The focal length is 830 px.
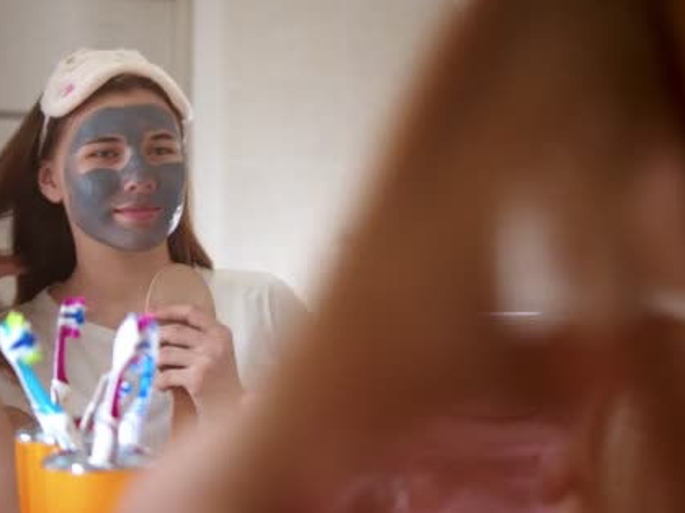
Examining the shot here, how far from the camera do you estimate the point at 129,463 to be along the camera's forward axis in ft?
1.87

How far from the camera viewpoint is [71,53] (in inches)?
26.7

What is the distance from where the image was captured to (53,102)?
26.4 inches

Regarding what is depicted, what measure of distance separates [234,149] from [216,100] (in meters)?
0.04

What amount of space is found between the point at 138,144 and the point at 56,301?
0.47 feet

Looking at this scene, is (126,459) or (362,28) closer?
(126,459)

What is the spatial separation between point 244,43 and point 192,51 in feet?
0.15

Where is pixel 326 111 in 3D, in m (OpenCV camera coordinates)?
(-0.01, -0.13, 0.71)

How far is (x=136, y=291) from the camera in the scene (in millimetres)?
680

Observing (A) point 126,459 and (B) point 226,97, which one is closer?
(A) point 126,459

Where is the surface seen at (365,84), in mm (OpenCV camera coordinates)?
(20, -151, 723)

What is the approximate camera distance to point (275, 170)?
0.70m

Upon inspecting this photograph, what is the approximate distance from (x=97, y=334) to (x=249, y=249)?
14 cm

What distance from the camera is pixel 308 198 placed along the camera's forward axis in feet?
2.30

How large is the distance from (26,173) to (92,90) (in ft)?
0.28

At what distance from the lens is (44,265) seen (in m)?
0.67

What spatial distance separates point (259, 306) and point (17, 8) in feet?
1.03

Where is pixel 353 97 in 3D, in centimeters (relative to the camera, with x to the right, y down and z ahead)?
(1, -14, 72)

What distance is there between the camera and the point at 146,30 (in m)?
0.68

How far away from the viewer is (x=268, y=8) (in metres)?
0.71
